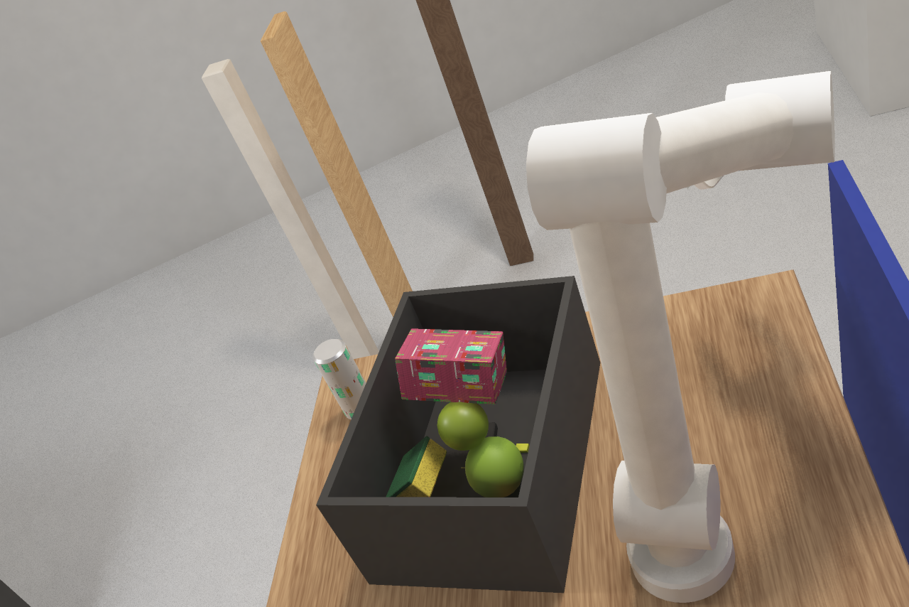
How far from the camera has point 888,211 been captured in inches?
104.42

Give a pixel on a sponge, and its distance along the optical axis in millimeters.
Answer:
[418,470], 1141 millimeters

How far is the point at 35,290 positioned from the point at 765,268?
2942mm

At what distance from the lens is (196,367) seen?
125.29 inches

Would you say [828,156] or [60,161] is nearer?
[828,156]

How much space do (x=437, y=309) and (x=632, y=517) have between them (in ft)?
1.553

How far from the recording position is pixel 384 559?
1.083m

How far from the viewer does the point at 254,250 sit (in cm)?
369.7

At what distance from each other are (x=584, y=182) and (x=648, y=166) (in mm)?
52

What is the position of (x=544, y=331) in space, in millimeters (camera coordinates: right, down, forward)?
(130, 41, 1275)

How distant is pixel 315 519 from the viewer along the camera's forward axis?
1250mm

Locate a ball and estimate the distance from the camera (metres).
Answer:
[462, 425], 1.112 metres

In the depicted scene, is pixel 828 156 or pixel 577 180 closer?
pixel 577 180

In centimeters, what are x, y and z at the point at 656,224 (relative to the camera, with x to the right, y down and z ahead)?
(68.1, -26.7, 296.5)

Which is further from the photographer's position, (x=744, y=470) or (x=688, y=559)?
(x=744, y=470)

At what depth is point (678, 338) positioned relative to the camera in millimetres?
1294

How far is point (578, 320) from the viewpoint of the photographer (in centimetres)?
120.6

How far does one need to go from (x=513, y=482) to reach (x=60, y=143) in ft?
9.767

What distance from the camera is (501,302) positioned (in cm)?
125.5
